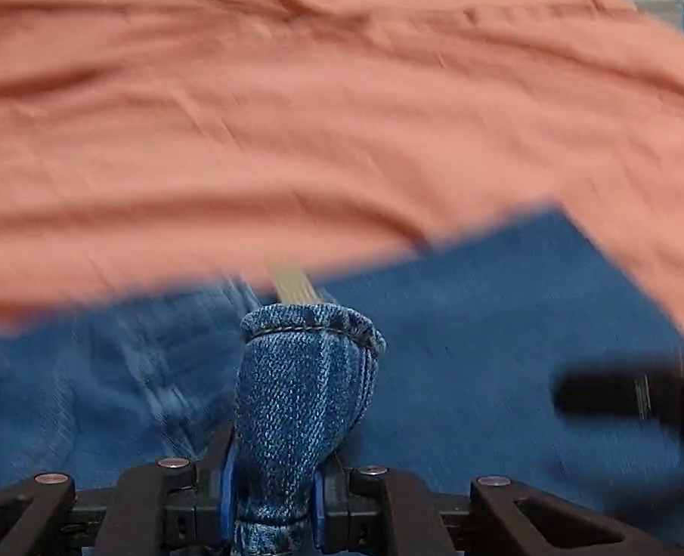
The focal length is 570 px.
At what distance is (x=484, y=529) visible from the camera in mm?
89

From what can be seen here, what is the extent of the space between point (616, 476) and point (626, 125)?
34.5 cm

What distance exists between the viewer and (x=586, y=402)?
135mm

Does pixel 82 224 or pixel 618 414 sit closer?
pixel 618 414

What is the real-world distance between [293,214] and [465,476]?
0.687 feet

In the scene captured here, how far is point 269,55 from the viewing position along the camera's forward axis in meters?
0.632

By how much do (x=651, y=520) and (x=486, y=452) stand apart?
3.06 inches

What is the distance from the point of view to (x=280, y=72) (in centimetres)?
57.8

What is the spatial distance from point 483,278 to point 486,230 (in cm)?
4.0

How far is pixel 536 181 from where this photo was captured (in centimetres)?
38.4

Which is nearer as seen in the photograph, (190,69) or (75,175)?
(75,175)

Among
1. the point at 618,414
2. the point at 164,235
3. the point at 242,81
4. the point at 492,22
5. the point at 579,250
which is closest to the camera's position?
the point at 618,414

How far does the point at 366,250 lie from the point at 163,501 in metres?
0.261

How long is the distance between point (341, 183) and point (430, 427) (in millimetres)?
198

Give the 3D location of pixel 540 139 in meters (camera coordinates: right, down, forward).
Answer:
(0.163, -0.112, 0.431)

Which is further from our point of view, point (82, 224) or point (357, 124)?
point (357, 124)

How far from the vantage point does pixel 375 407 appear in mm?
249

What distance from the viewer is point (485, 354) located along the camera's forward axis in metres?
0.269

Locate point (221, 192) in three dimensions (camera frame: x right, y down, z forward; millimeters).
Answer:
(-83, -60, 382)

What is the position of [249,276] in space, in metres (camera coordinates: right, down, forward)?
(-0.053, -0.001, 0.325)

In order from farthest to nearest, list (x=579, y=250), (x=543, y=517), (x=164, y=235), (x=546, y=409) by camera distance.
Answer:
1. (x=164, y=235)
2. (x=579, y=250)
3. (x=546, y=409)
4. (x=543, y=517)

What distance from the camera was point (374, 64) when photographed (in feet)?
1.905

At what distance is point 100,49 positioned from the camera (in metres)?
0.656
